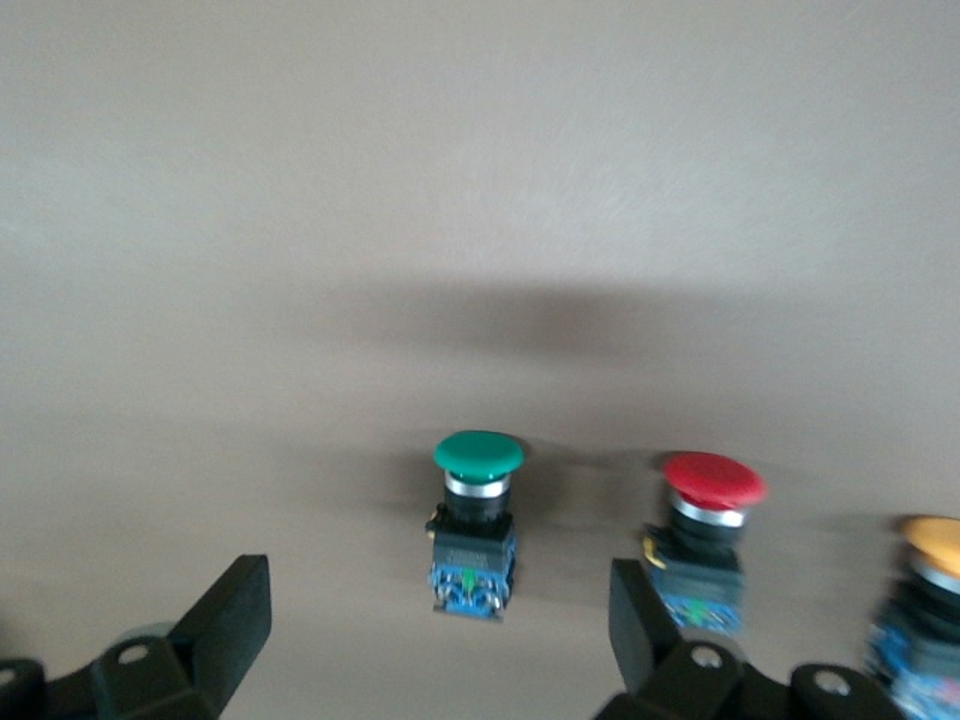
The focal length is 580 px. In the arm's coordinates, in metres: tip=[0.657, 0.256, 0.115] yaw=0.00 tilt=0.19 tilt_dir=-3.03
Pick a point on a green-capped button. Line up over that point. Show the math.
Green-capped button: at (477, 516)
Spot straight below the gripper: (492, 479)
Error right in the image ≈ -0.008 m
Error up in the image ≈ -0.019 m
Image right, in the arm's axes = (cos(yaw), sin(yaw)) = (cos(0.00), sin(0.00)) = (1.000, 0.000)
Image up, in the arm's axes = (-sin(yaw), cos(yaw)) = (0.000, 1.000)
Move = error right × image right + error up × image up = -0.008 × (1.000, 0.000) + (-0.019) × (0.000, 1.000) = (-0.008, -0.019) m
New position = tip + move = (0.657, 0.256) + (-0.008, -0.019) = (0.649, 0.237) m
Distance to move = √((-0.008)² + (-0.019)²) = 0.021 m
Already lined up (within 0.02 m)? 0.021 ≥ 0.02, so no
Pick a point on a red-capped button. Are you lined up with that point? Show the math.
Red-capped button: at (705, 533)
Spot straight below the gripper: (492, 479)
Error right in the image ≈ 0.086 m
Error up in the image ≈ -0.020 m
Image right, in the arm's axes = (cos(yaw), sin(yaw)) = (cos(0.00), sin(0.00)) = (1.000, 0.000)
Image up, in the arm's axes = (-sin(yaw), cos(yaw)) = (0.000, 1.000)
Move = error right × image right + error up × image up = 0.086 × (1.000, 0.000) + (-0.020) × (0.000, 1.000) = (0.086, -0.020) m
New position = tip + move = (0.657, 0.256) + (0.086, -0.020) = (0.743, 0.236) m
Distance to move = √(0.086² + (-0.020)²) = 0.088 m
Lined up (within 0.02 m)? 0.088 ≥ 0.02, so no
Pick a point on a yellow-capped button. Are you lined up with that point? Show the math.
Yellow-capped button: at (923, 599)
Spot straight below the gripper: (492, 479)
Error right in the image ≈ 0.175 m
Error up in the image ≈ -0.049 m
Image right, in the arm's axes = (cos(yaw), sin(yaw)) = (cos(0.00), sin(0.00)) = (1.000, 0.000)
Image up, in the arm's axes = (-sin(yaw), cos(yaw)) = (0.000, 1.000)
Move = error right × image right + error up × image up = 0.175 × (1.000, 0.000) + (-0.049) × (0.000, 1.000) = (0.175, -0.049) m
New position = tip + move = (0.657, 0.256) + (0.175, -0.049) = (0.832, 0.207) m
Distance to move = √(0.175² + (-0.049)²) = 0.182 m
Lined up (within 0.02 m)? 0.182 ≥ 0.02, so no
